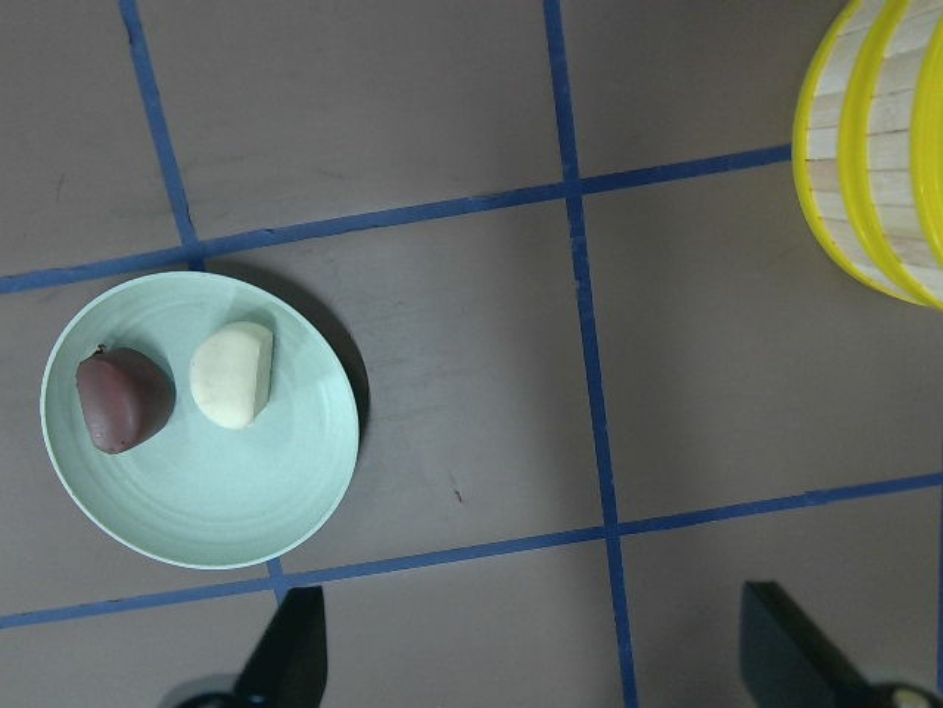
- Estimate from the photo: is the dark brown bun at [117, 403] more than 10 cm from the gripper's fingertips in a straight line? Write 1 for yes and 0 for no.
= 1
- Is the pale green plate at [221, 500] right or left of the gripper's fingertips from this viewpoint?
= left
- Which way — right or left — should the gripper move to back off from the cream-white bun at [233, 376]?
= right
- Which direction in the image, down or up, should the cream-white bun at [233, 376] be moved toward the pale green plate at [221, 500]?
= down
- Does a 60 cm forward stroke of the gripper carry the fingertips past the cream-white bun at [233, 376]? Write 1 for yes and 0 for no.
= 1
